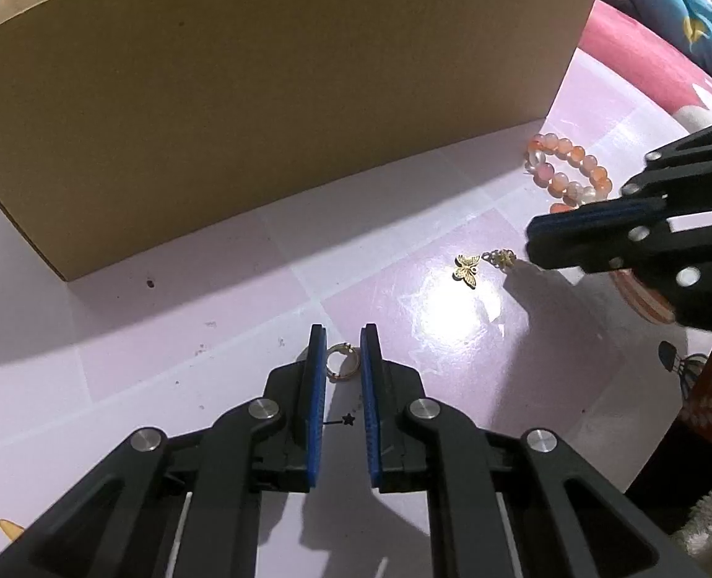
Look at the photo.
- depth from camera for the open brown cardboard box at (x=249, y=111)
Answer in m. Return JSON.
- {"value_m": 0.116}
- depth from camera for the pink tiled tabletop at (x=193, y=309)
Answer in m. Return JSON.
- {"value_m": 0.134}
- depth from camera for the surface at (x=315, y=26)
Answer in m. Return JSON.
- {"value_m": 0.098}
- depth from camera for the surface at (x=303, y=231)
Answer in m. Return JSON.
- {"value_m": 0.155}
